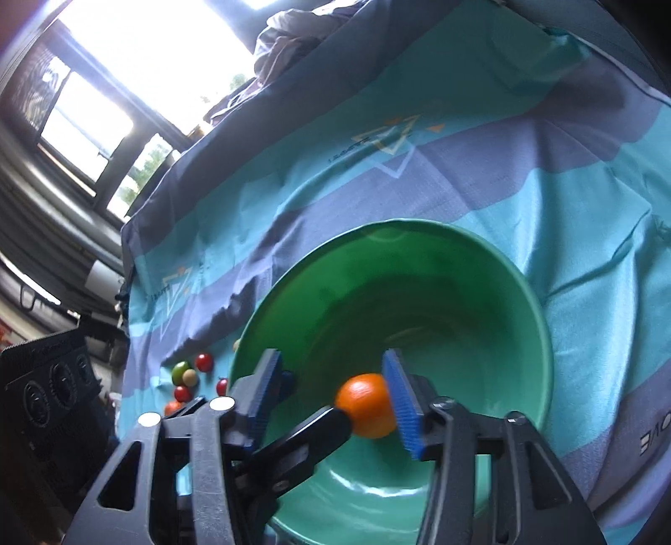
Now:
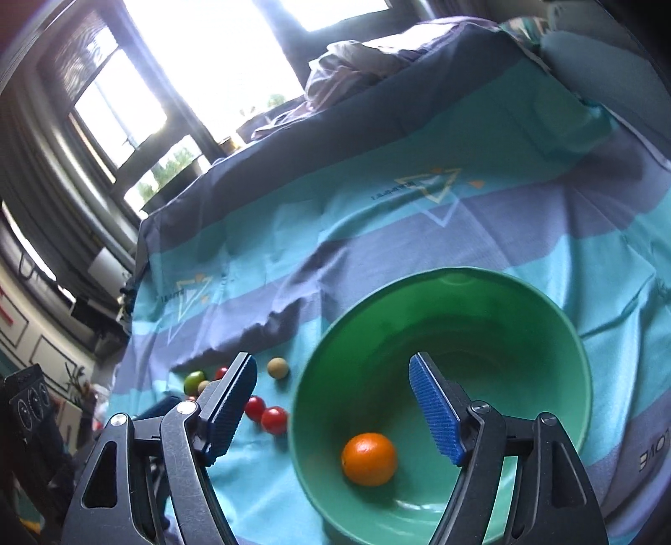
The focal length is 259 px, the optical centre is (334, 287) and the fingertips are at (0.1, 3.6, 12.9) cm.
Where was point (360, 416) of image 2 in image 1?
[308, 391]
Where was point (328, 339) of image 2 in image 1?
[261, 316]
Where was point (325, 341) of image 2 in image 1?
[259, 318]
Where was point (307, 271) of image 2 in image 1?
[265, 247]
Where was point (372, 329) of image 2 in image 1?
[310, 298]
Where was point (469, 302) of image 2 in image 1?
[408, 258]
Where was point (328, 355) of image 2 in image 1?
[264, 332]
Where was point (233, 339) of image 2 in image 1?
[205, 326]
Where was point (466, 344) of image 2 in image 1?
[416, 307]
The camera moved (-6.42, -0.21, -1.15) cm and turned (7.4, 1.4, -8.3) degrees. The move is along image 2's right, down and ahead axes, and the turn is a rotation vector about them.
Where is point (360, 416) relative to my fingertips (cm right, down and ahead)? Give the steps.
In image 1: (308, 391)
Lens distortion: small
Corrected for the turn = (308, 391) rotated by (-7.4, -1.4, 8.3) degrees = (281, 427)
Parallax in x = 281 − 360 = -79 px
Pixels from centre = 281 − 334 = -53 px
Depth = (focal length × move right − pixels from centre × move ahead) ÷ parallax = (259 × (-6.42) − (-53) × (-1.15)) ÷ (-79) = (-1662.78 − 60.95) ÷ (-79) = -1723.73 ÷ (-79) = 21.8 cm
Right of the camera ≈ 2.4 cm
Down from the camera ≈ 11.9 cm
From the fingertips = (right, down, depth) − fingertips = (2.4, 11.9, 21.8) − (0.1, 3.6, 12.9) = (2.3, 8.3, 8.9) cm
Would the fingertips close on that exact spot? no
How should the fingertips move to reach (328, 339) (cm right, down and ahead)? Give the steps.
In image 1: (261, 316)
Lens distortion: small
Corrected for the turn = (261, 316) rotated by (-7.4, -1.4, 8.3) degrees = (247, 339)
Parallax in x = 247 − 328 = -81 px
Pixels from centre = 247 − 334 = -87 px
Depth = (focal length × move right − pixels from centre × move ahead) ÷ parallax = (259 × (-6.42) − (-87) × (-1.15)) ÷ (-81) = (-1662.78 − 100.05) ÷ (-81) = -1762.83 ÷ (-81) = 21.8 cm
Right of the camera = (x − centre x) × depth ÷ focal length = (328 − 334) × 21.8 ÷ 259 = -0.5 cm
Down from the camera = (y − centre y) × depth ÷ focal length = (339 − 287) × 21.8 ÷ 259 = 4.4 cm
From the fingertips = (right, down, depth) − fingertips = (-0.5, 4.4, 21.8) − (0.1, 3.6, 12.9) = (-0.6, 0.8, 8.9) cm
Would the fingertips close on that exact spot? no
